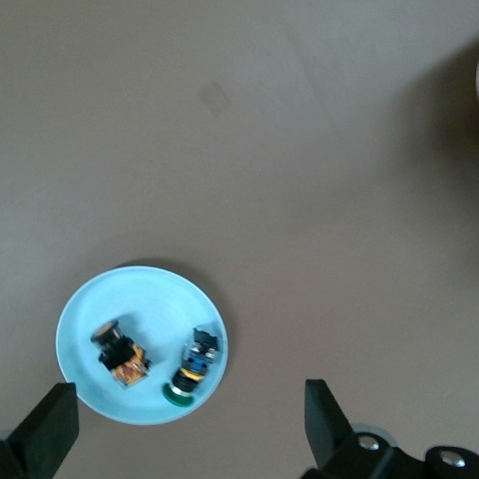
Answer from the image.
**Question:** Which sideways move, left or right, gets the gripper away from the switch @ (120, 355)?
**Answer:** Right.

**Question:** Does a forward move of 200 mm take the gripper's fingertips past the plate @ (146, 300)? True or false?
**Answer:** False.

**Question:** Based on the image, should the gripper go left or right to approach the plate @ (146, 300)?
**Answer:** Left.

